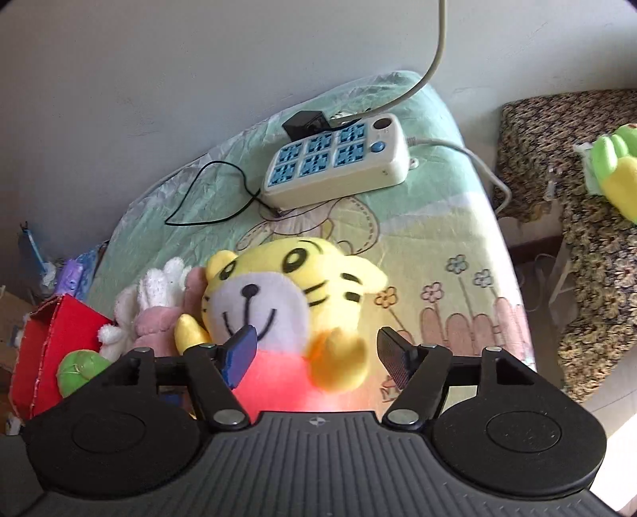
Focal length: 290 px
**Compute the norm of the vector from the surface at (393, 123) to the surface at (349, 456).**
approx. 32.0 centimetres

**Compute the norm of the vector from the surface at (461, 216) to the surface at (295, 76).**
approx. 39.9 centimetres

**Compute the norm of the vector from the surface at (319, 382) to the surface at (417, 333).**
approx. 8.4 centimetres

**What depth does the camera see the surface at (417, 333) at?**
approx. 20.5 centimetres

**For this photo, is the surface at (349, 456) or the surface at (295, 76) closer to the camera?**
the surface at (349, 456)

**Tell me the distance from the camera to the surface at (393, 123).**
approx. 29.5 centimetres

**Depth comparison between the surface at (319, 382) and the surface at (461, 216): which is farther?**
the surface at (461, 216)

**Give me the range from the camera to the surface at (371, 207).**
approx. 29.1 centimetres

